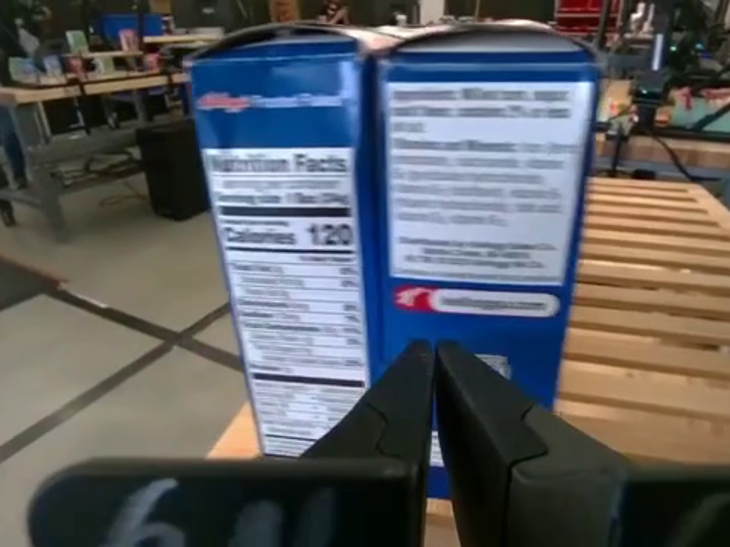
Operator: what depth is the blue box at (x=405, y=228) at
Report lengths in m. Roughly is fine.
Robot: 0.10 m.
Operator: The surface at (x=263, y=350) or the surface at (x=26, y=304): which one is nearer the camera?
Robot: The surface at (x=263, y=350).
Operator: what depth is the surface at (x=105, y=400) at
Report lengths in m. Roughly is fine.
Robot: 1.74 m.
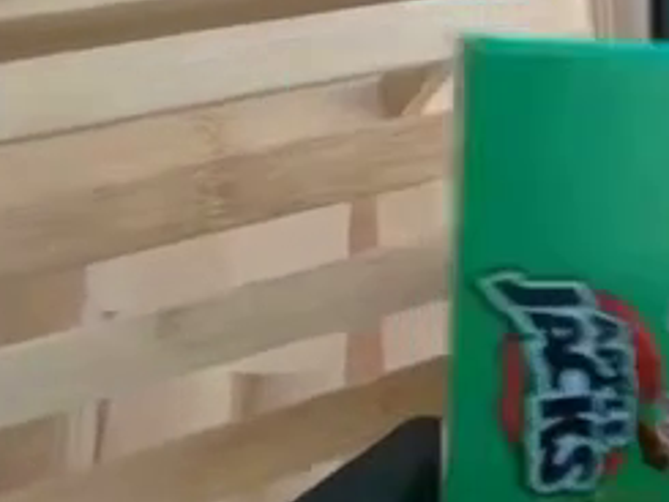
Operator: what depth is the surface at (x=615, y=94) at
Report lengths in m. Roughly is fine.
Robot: 0.08 m.
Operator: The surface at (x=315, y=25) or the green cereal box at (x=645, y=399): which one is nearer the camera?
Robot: The green cereal box at (x=645, y=399).
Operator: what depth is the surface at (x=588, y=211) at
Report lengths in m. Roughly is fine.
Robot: 0.08 m.
